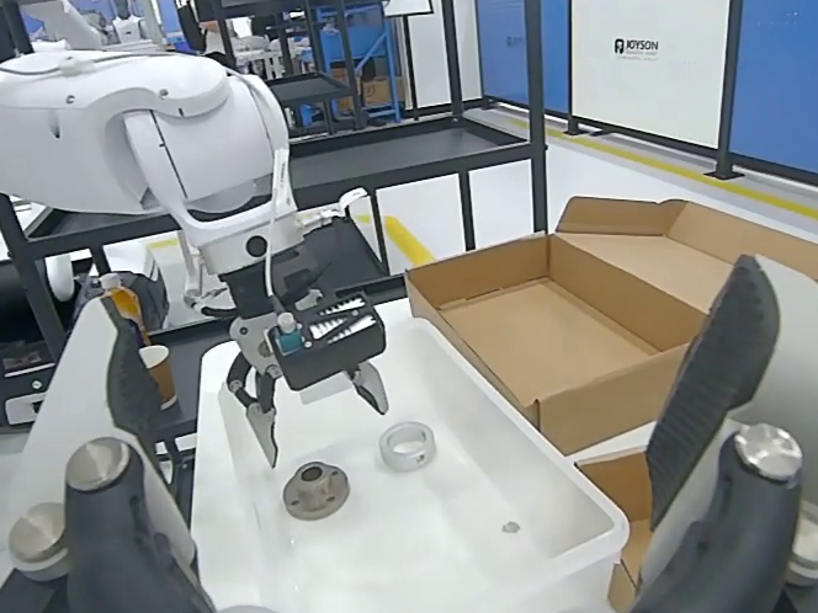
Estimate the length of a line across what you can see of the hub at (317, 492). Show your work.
Actual span ~ 5.2 cm
Edges: (287, 482), (345, 502)
Span in the image = sqrt((345 - 287)**2 + (502 - 482)**2) = 61 px
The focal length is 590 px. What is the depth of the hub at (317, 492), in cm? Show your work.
Distance = focal length * actual span / span in the image = 590 * 5.2 / 61 = 50.3 cm
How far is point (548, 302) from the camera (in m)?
0.738
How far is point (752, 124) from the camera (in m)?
2.823
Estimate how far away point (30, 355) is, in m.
1.400
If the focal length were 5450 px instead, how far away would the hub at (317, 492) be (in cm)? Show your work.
Distance = focal length * actual span / span in the image = 5450 * 5.2 / 61 = 464.6 cm
